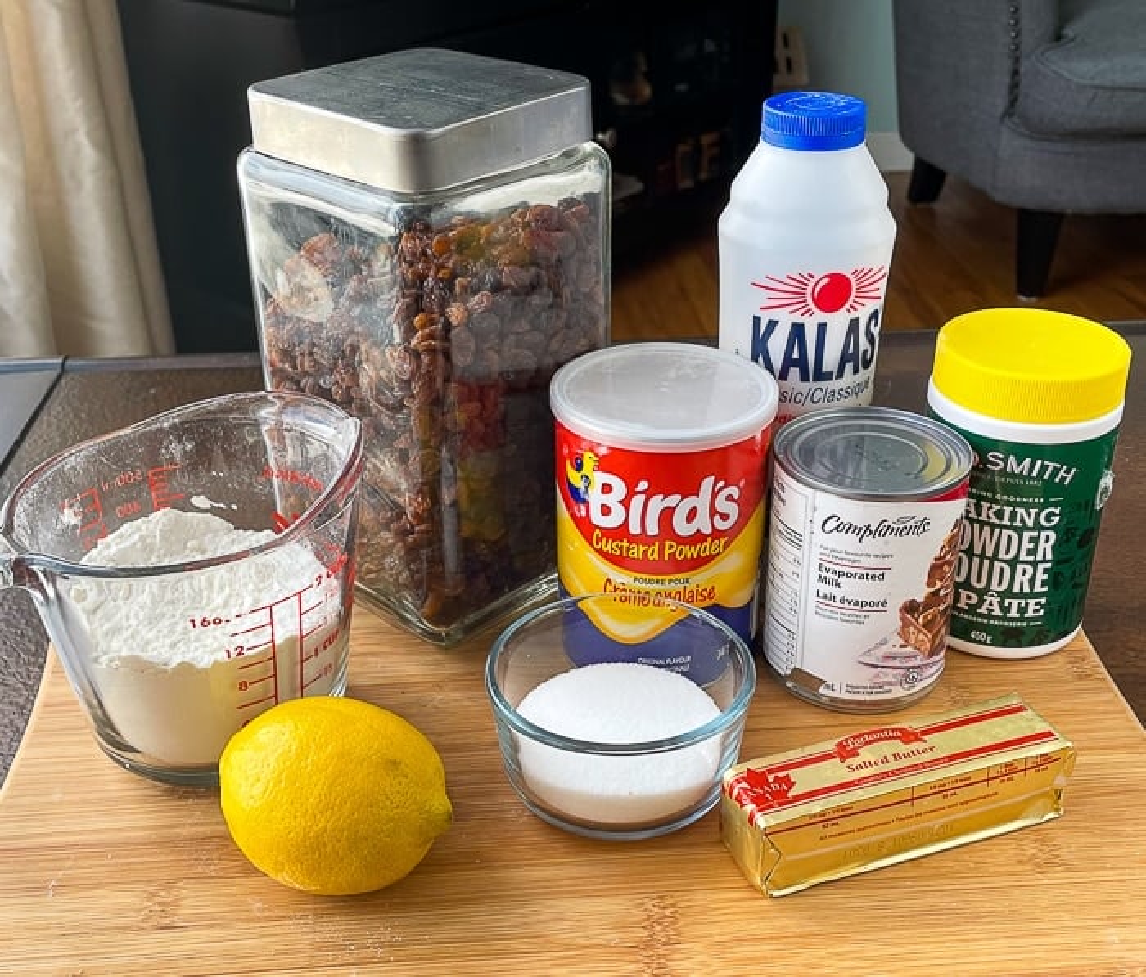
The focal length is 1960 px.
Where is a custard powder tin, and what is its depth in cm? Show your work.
Pixel: (662, 483)
Endpoints: (658, 342), (665, 660)
Span in the image = sqrt((665 - 658)**2 + (660 - 342)**2) = 318 px
Real span ~ 11.5 cm
Distance from the camera = focal length * real span / span in the image = 1960 * 11.5 / 318 = 70.9 cm
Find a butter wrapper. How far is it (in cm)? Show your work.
Pixel: (891, 792)
Endpoints: (724, 838), (1071, 750)
Span in the image = sqrt((1071 - 724)**2 + (838 - 750)**2) = 358 px
Real span ~ 12.1 cm
Distance from the camera = focal length * real span / span in the image = 1960 * 12.1 / 358 = 66.2 cm
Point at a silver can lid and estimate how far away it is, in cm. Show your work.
Pixel: (418, 117)
Endpoints: (251, 123), (588, 113)
Span in the image = sqrt((588 - 251)**2 + (123 - 113)**2) = 337 px
Real span ~ 12.2 cm
Distance from the camera = focal length * real span / span in the image = 1960 * 12.2 / 337 = 71.0 cm
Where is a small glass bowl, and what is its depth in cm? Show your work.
Pixel: (618, 702)
Endpoints: (496, 715), (745, 709)
Span in the image = sqrt((745 - 496)**2 + (715 - 709)**2) = 249 px
Real span ~ 8.6 cm
Distance from the camera = focal length * real span / span in the image = 1960 * 8.6 / 249 = 67.7 cm
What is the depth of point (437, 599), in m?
0.764
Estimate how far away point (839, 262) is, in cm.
71.4
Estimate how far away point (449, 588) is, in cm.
76.4
